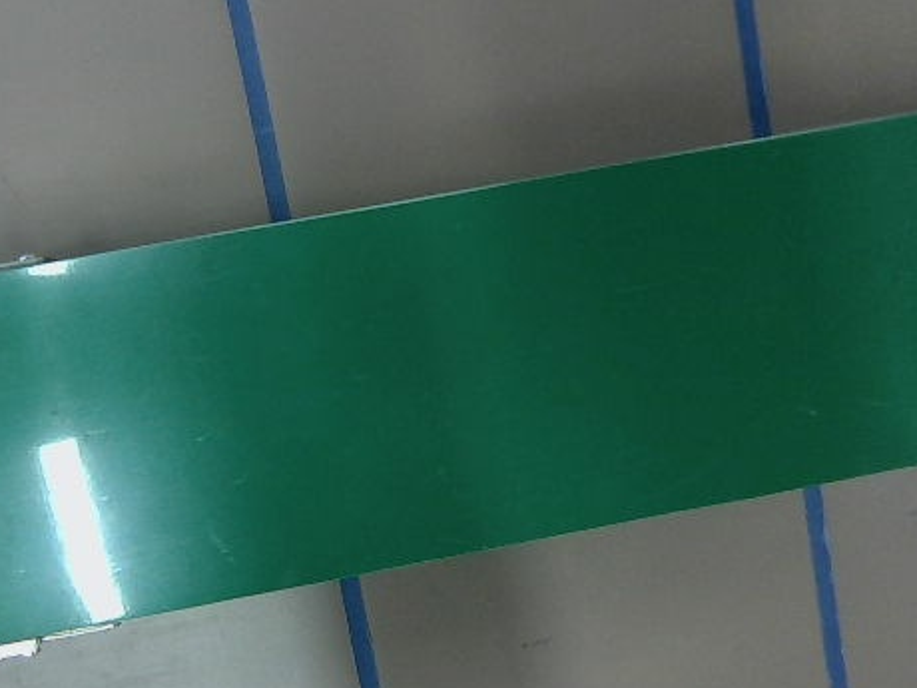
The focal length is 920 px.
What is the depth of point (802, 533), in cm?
47.4
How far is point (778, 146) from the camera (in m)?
0.386
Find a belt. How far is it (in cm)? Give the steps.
Pixel: (387, 435)
Opposite edges: (368, 209), (426, 560)
Apparent span = √((426 - 368)² + (560 - 209)²) = 356 px
Real span ≈ 14.8 cm
Depth = focal length · real span / apparent span = 920 · 14.8 / 356 = 38.2 cm
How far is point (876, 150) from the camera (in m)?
0.389
